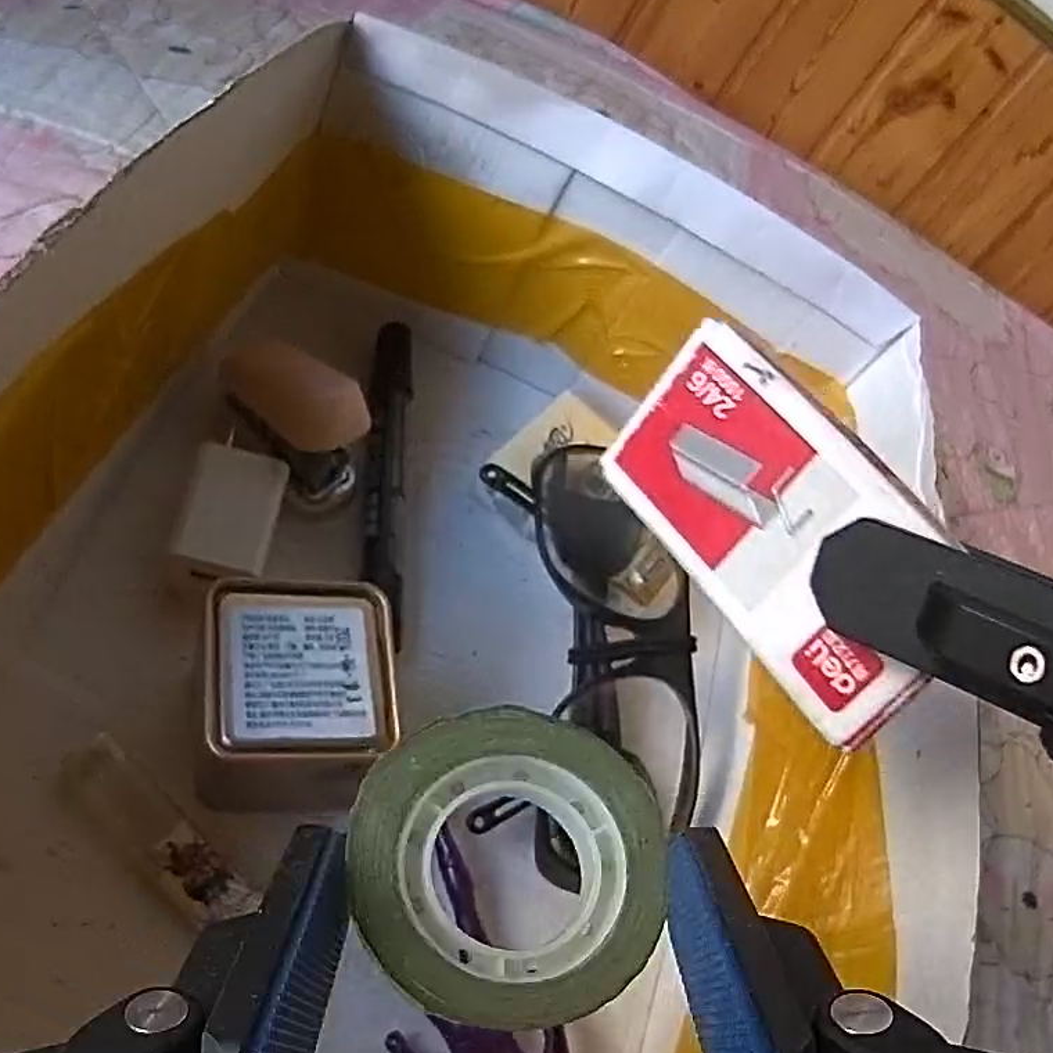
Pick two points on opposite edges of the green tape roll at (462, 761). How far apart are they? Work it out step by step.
Actual size ≈ 4.7 cm
Opposite edges: (506, 707), (506, 1030)
Size in pixels = 1030 - 707 = 323 px
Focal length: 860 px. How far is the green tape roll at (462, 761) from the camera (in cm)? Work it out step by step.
Depth = focal length × actual size / size in pixels = 860 × 4.7 / 323 = 12.5 cm
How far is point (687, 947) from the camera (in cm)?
10.6
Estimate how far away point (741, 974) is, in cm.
8.4
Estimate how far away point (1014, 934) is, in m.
0.313
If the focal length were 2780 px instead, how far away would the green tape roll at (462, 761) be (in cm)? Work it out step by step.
Depth = focal length × actual size / size in pixels = 2780 × 4.7 / 323 = 40.5 cm
